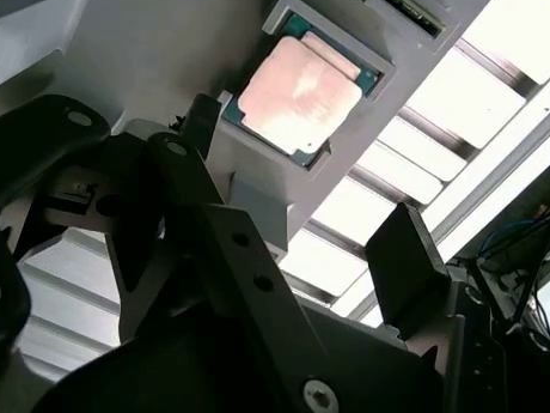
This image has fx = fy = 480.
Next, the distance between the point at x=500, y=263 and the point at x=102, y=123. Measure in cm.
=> 138.2 centimeters.
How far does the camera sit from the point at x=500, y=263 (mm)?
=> 1306 millimeters.
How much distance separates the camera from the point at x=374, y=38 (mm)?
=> 202 millimeters.
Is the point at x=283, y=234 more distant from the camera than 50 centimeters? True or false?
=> False.
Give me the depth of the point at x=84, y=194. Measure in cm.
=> 9.8 centimeters.
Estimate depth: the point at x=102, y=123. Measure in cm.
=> 10.3 centimeters.
